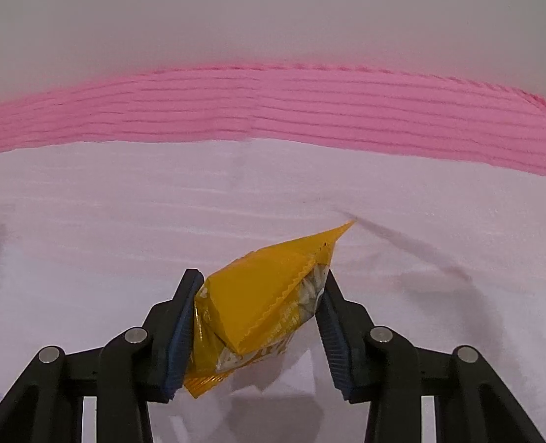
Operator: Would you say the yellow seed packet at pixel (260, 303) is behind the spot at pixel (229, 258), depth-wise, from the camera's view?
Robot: Nope.
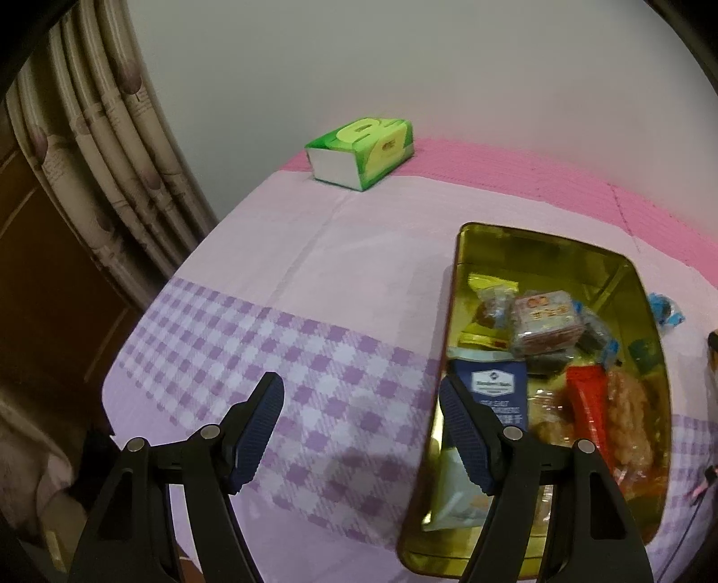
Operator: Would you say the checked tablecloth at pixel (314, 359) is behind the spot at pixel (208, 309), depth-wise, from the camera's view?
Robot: Nope.
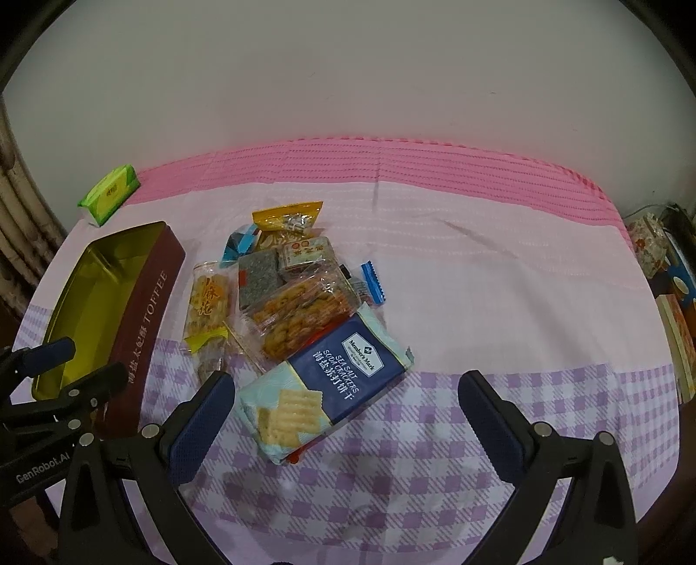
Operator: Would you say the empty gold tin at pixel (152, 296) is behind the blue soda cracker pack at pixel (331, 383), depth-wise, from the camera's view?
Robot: Yep.
